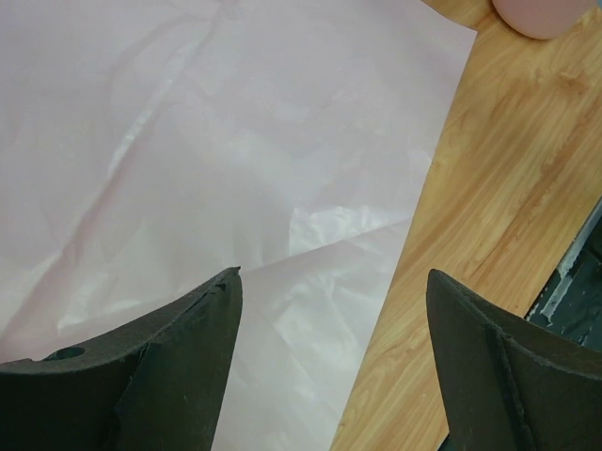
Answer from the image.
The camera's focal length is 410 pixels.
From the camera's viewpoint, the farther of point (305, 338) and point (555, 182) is point (555, 182).
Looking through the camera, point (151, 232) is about 14.0 inches away.
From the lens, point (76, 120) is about 14.7 inches away.
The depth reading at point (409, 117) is 17.2 inches.
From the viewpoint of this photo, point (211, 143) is 15.3 inches away.
